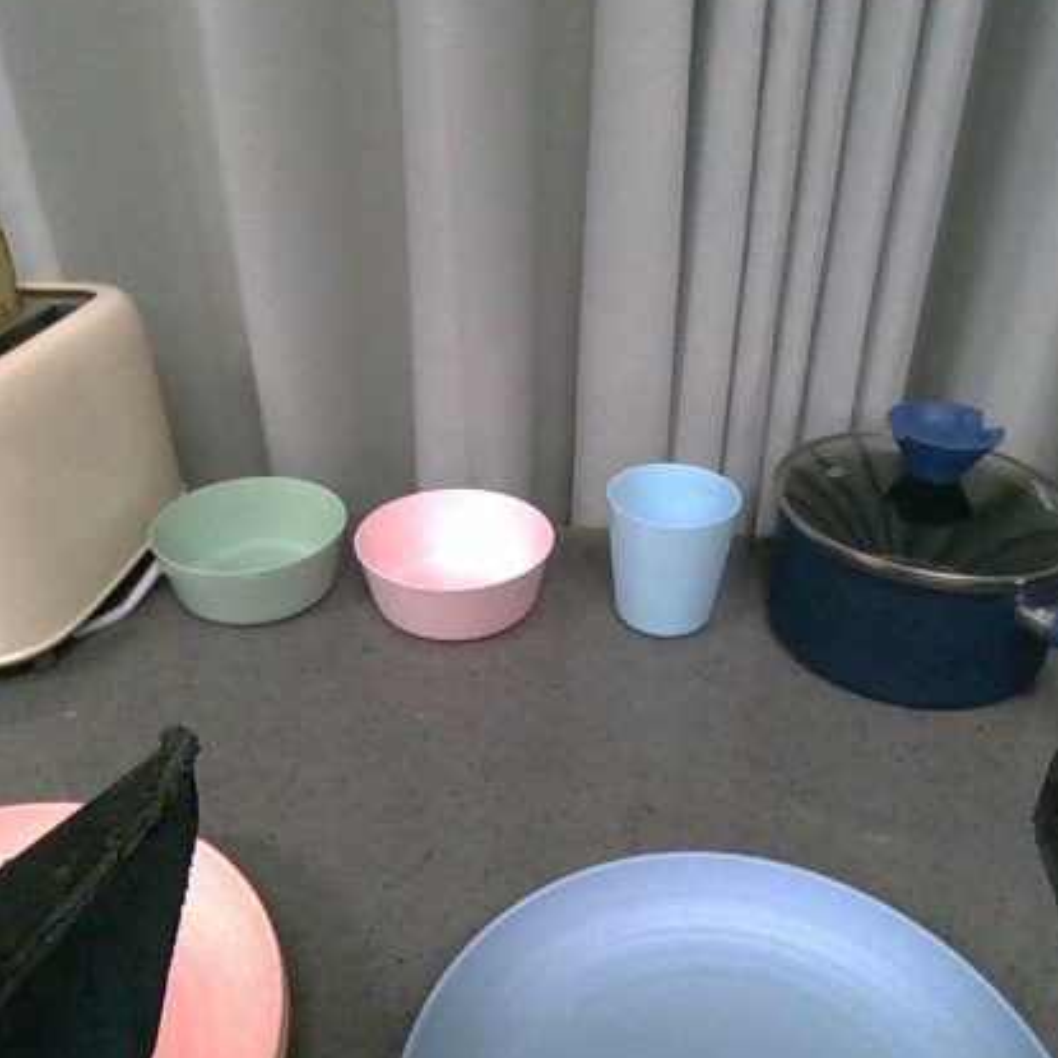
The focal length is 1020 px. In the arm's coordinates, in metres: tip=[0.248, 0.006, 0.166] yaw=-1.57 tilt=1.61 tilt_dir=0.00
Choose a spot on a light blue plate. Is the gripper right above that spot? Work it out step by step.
Light blue plate: pixel (732, 1013)
Where the gripper would land: below the image
Offset right in the image ≈ 0.061 m
Offset up in the image ≈ 0.174 m
Image right, in the arm's axes = (cos(yaw), sin(yaw)) = (cos(-1.57), sin(-1.57)) = (0.001, -1.000)
Image up, in the arm's axes = (-sin(yaw), cos(yaw)) = (1.000, 0.001)
Move = offset right * image right + offset up * image up = 0.061 * (0.001, -1.000) + 0.174 * (1.000, 0.001) = (0.174, -0.061) m
Target = tip + move = (0.248, 0.006) + (0.174, -0.061) = (0.422, -0.055) m
Distance to move = sqrt(0.174^2 + (-0.061)^2) = 0.184 m
Lined up (within 0.02 m)? 0.184 >= 0.02, so no
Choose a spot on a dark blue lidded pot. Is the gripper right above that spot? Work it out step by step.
Dark blue lidded pot: pixel (931, 564)
Where the gripper would land: below the image
Offset right in the image ≈ 0.187 m
Offset up in the image ≈ 0.362 m
Image right, in the arm's axes = (cos(yaw), sin(yaw)) = (cos(-1.57), sin(-1.57)) = (0.001, -1.000)
Image up, in the arm's axes = (-sin(yaw), cos(yaw)) = (1.000, 0.001)
Move = offset right * image right + offset up * image up = 0.187 * (0.001, -1.000) + 0.362 * (1.000, 0.001) = (0.362, -0.187) m
Target = tip + move = (0.248, 0.006) + (0.362, -0.187) = (0.610, -0.181) m
Distance to move = sqrt(0.362^2 + (-0.187)^2) = 0.407 m
Lined up (within 0.02 m)? 0.407 >= 0.02, so no
